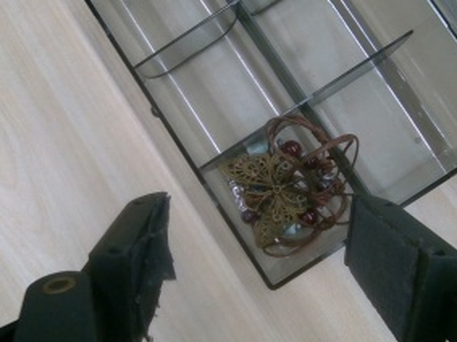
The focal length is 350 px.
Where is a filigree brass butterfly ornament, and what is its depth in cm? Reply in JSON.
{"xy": [286, 181], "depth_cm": 17.4}
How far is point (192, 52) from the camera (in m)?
0.193
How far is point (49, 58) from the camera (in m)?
0.198
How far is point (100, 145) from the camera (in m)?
0.195
